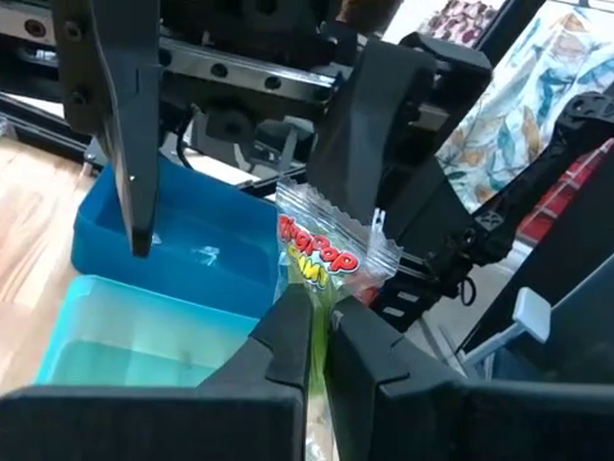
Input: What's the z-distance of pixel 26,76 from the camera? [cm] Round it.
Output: Approximately 15 cm.
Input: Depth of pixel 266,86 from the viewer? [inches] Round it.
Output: Approximately 6 in.
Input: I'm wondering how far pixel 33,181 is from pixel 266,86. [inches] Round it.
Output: Approximately 17 in.
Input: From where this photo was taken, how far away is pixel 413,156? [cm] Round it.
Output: Approximately 20 cm.
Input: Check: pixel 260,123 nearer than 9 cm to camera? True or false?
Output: False.
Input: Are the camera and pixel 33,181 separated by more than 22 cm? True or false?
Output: True.
